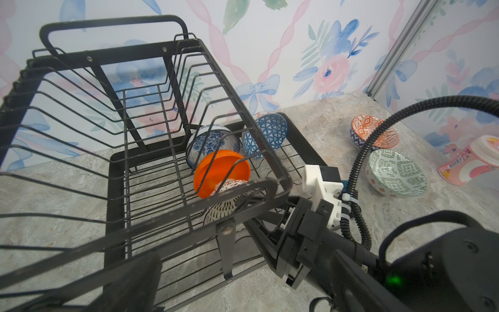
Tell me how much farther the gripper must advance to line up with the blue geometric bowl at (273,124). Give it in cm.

37.4 centimetres

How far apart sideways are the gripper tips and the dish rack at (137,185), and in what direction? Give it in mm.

236 millimetres to the left

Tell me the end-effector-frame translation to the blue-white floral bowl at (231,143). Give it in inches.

1.1 inches to the left, then 2.4 inches down, then 12.5 inches forward

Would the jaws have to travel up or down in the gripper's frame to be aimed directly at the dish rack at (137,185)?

down

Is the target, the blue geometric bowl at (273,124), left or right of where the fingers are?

right

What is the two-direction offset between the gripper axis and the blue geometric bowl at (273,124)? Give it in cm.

7.5 centimetres to the right, then 3.4 centimetres down

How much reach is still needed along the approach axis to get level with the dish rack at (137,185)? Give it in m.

0.265 metres

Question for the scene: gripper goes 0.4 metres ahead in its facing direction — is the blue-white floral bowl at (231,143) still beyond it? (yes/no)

no

